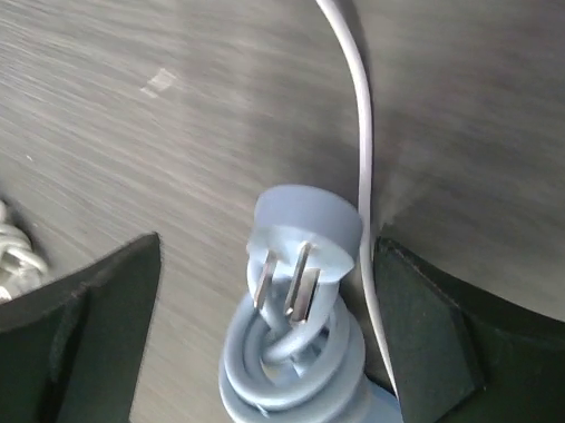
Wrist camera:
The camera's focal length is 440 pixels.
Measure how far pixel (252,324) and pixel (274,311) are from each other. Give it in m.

0.013 metres

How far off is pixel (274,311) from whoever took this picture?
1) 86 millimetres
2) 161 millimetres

2

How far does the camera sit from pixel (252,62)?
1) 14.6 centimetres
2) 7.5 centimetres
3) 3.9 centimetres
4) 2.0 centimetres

1

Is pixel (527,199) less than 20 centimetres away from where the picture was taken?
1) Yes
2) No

1

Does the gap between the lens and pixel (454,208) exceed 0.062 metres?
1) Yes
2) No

1

